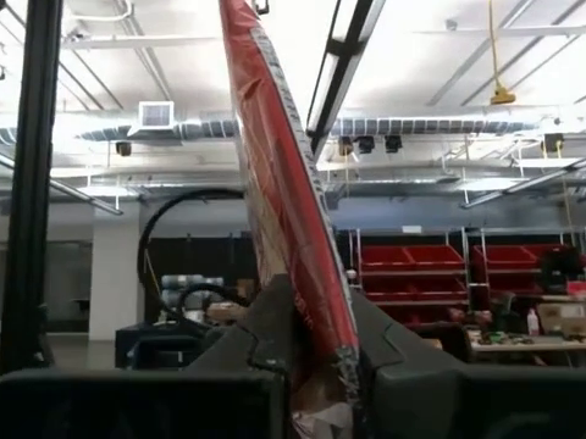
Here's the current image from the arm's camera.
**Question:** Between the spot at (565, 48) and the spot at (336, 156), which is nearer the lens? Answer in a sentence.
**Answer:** The spot at (565, 48) is nearer.

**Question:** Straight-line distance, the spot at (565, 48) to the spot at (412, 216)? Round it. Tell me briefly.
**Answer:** Looks like 2.1 m.

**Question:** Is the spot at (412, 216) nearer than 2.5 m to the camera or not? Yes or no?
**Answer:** no

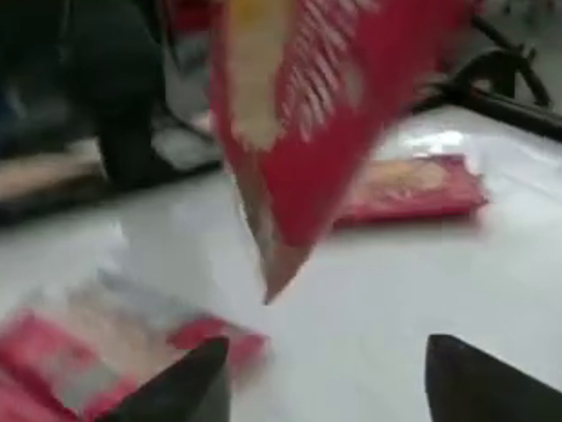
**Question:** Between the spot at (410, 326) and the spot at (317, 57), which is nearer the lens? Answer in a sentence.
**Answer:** The spot at (317, 57) is nearer.

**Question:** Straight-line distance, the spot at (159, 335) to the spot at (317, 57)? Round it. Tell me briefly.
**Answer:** Looks like 0.2 m.

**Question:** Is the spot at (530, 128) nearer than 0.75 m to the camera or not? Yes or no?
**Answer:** yes

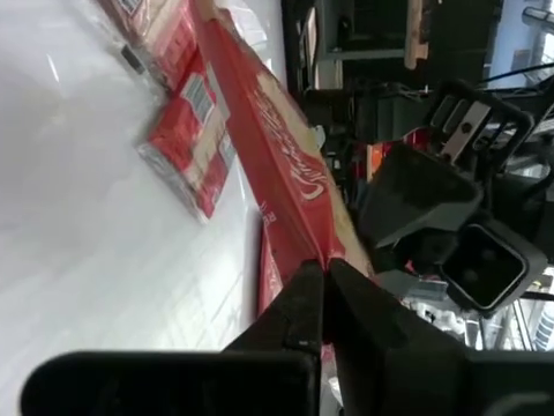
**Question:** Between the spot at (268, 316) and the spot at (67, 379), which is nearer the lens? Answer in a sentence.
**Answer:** The spot at (67, 379) is nearer.

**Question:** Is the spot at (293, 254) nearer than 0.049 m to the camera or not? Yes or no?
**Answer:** no

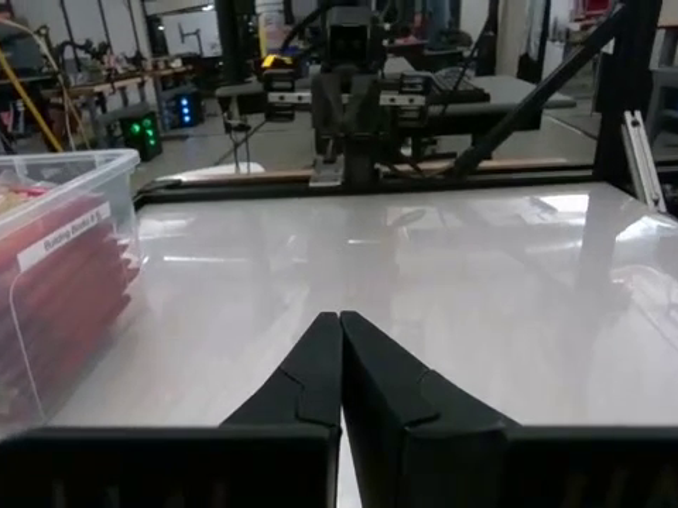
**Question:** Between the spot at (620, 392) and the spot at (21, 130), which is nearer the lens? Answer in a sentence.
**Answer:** The spot at (620, 392) is nearer.

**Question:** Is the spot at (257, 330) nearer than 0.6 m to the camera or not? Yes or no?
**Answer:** yes

